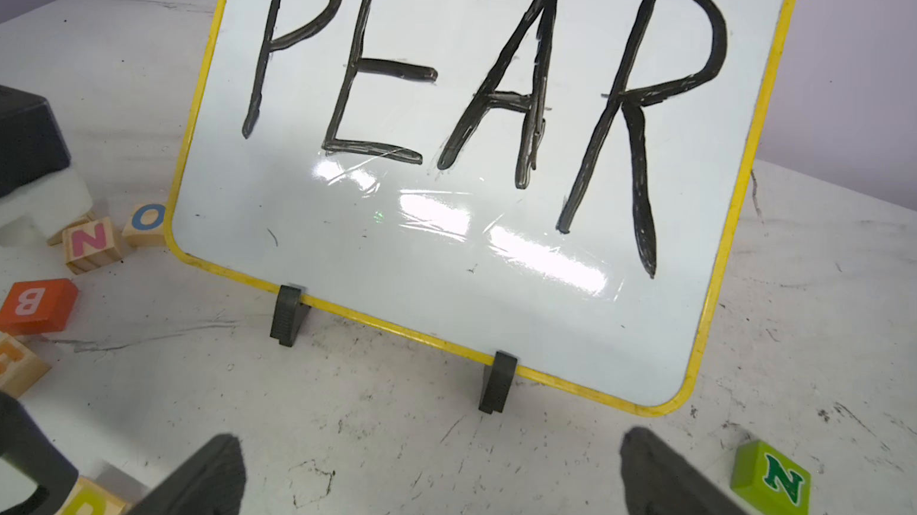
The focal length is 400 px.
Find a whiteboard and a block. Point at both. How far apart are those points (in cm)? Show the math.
Whiteboard: pixel (428, 249), depth ≈ 25.3 cm
Block: pixel (768, 479), depth ≈ 23.0 cm
Gap across the image ≈ 23.2 cm
Depth gap = 25.3 - 23.0 = 2.3 cm
Total distance = sqrt(gap across the image^2 + depth gap^2) = sqrt(23.2^2 + 2.3^2) = 23.3 cm
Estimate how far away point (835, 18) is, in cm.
37.0
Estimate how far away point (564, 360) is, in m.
0.240
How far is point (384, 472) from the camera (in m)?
0.229
